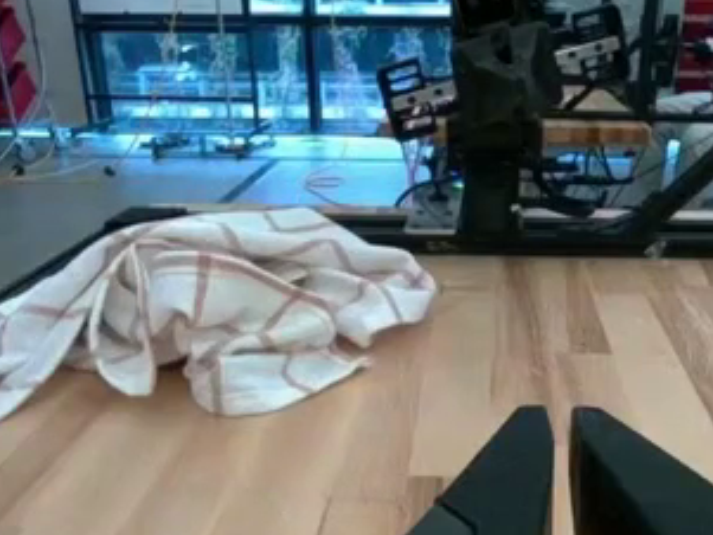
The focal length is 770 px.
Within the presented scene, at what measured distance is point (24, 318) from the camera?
582 millimetres

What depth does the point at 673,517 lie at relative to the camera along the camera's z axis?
6.6 cm

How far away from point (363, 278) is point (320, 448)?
18.6cm

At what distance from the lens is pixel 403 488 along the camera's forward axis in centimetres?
40.3

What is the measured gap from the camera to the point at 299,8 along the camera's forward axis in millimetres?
4311

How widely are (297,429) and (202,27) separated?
4.252 m

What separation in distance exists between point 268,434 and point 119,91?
14.549 feet

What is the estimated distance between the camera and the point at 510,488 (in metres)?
0.075

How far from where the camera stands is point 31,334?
1.875ft

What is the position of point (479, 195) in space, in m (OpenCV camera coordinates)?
(0.124, -0.072, 0.759)

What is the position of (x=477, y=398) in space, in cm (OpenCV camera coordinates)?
(8.0, 8.6, 49.3)

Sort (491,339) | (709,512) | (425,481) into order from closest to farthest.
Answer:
(709,512) → (425,481) → (491,339)

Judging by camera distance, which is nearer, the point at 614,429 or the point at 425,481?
the point at 614,429

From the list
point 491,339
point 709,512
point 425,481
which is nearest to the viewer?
point 709,512

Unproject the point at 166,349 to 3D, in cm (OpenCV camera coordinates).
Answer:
(-12.1, 5.5, 53.1)

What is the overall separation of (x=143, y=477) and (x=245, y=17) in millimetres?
4216

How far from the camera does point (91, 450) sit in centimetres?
46.8

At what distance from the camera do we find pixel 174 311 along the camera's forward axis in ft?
1.719

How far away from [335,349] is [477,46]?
0.827ft

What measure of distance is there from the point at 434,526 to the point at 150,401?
478 millimetres

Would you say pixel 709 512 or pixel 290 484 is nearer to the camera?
pixel 709 512

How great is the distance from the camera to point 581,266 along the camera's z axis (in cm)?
73.1

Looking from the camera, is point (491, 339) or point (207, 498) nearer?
point (207, 498)
